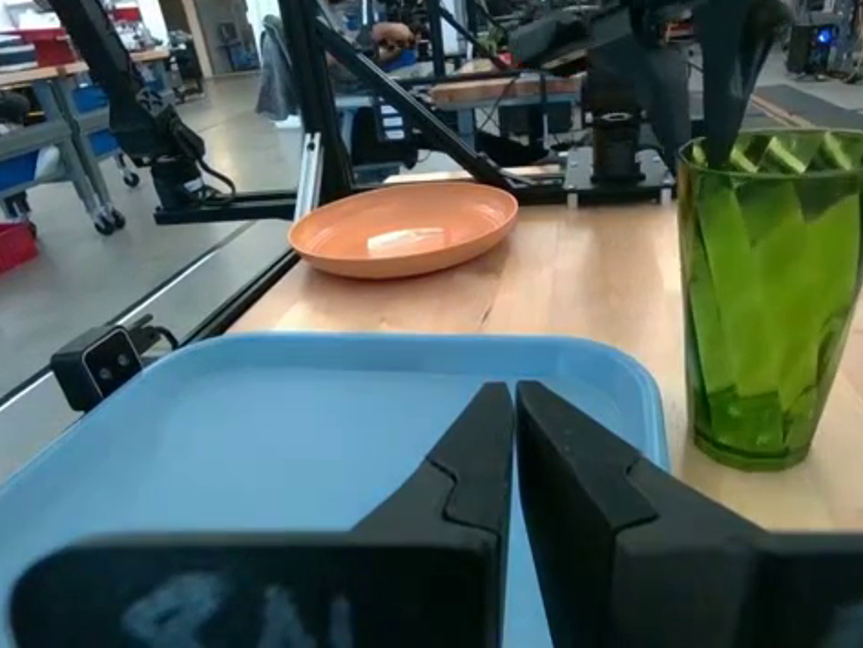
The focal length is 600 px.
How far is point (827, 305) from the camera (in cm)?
26.1
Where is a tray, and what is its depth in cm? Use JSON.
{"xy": [270, 429], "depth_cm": 38.3}
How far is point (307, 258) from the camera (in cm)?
57.8
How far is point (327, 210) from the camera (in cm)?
68.0
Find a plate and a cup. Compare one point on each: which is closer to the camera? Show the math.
Plate: pixel (400, 230), depth ≈ 69.6 cm
Cup: pixel (781, 210), depth ≈ 24.4 cm
Comparison: 24.4 < 69.6
Answer: cup
